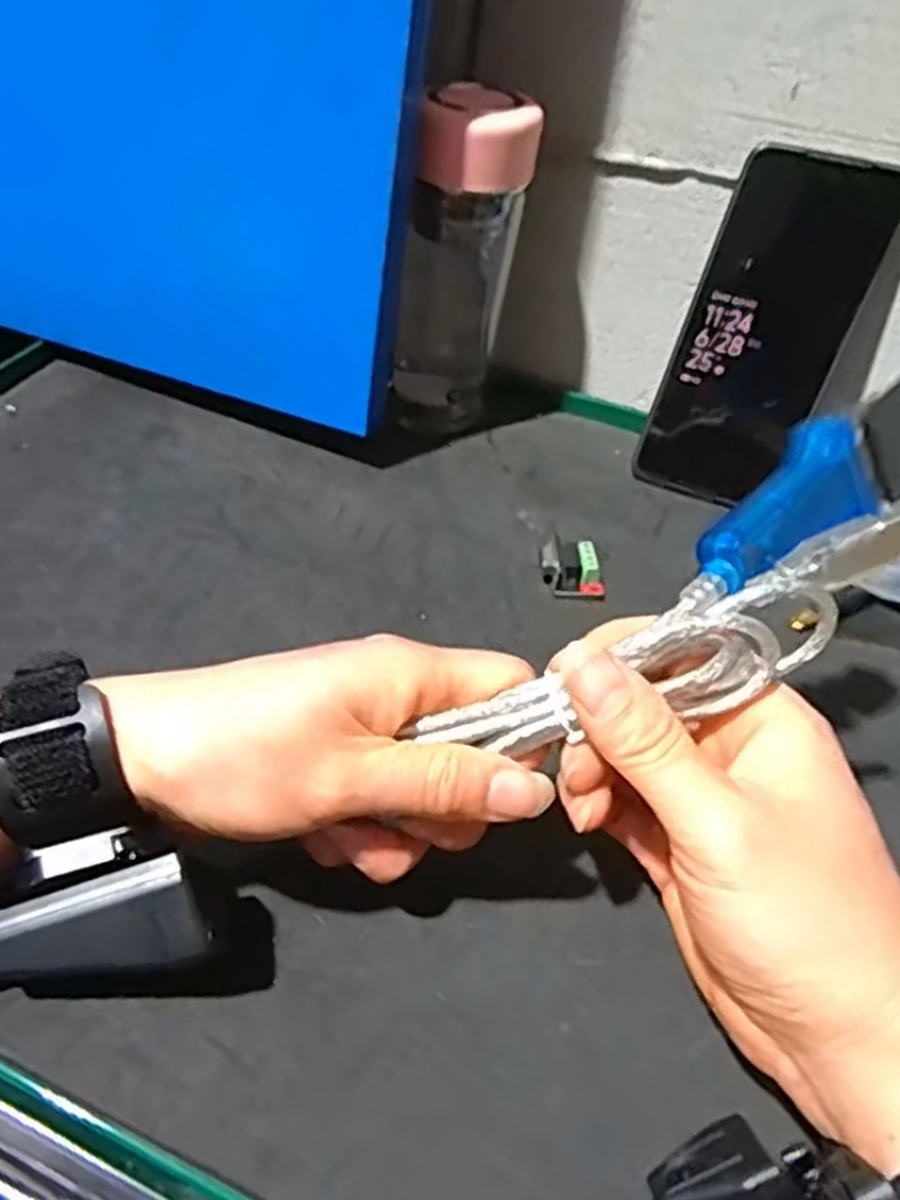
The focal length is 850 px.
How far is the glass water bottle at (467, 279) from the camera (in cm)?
45.0
